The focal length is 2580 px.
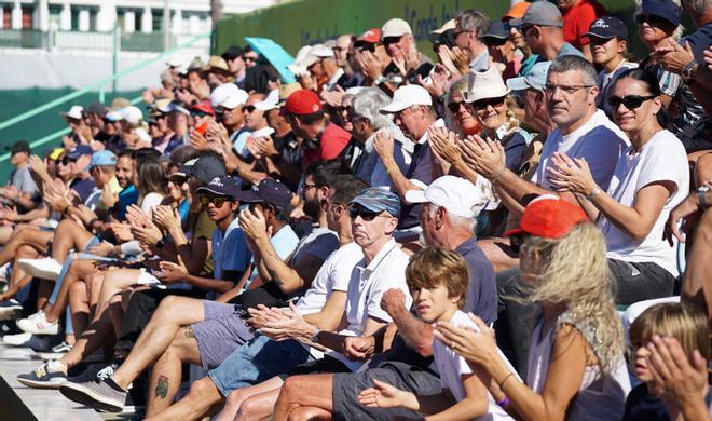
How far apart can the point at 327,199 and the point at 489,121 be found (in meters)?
1.16

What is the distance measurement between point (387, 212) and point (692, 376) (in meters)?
4.72

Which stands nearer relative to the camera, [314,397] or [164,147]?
[314,397]

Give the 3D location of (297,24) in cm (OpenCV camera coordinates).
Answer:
(-77, -244, 3387)

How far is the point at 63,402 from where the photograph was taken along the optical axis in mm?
15891

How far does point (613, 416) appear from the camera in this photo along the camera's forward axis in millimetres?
8602

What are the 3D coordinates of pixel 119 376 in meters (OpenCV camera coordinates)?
(-1.32, 0.93, 14.45)

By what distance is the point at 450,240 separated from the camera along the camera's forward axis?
1104 centimetres

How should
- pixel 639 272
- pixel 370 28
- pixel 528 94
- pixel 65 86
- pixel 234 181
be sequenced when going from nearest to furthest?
pixel 639 272
pixel 528 94
pixel 234 181
pixel 370 28
pixel 65 86

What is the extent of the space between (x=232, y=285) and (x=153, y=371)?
4.29 ft

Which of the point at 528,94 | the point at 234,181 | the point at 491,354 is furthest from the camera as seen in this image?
the point at 234,181

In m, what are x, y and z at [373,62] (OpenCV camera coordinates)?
(0.13, -1.11, 19.37)

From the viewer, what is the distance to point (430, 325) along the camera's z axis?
10227 millimetres

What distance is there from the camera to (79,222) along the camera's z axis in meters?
22.9

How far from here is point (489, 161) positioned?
11.3 m

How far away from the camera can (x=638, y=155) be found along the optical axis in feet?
36.0

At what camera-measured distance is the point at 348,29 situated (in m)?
28.9

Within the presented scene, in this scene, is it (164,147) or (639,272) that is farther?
(164,147)

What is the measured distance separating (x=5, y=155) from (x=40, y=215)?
15.1m

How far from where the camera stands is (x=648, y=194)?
1064cm

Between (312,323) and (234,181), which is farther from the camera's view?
(234,181)

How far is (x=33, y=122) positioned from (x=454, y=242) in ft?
115

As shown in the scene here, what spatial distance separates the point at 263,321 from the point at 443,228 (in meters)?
1.11
